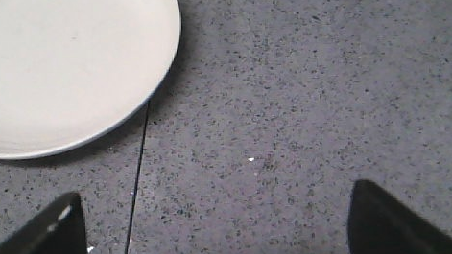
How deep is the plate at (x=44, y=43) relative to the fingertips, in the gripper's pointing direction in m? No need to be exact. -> About 0.25 metres.
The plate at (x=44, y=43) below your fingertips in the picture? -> Nope.
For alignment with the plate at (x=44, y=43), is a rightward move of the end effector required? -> Nope.
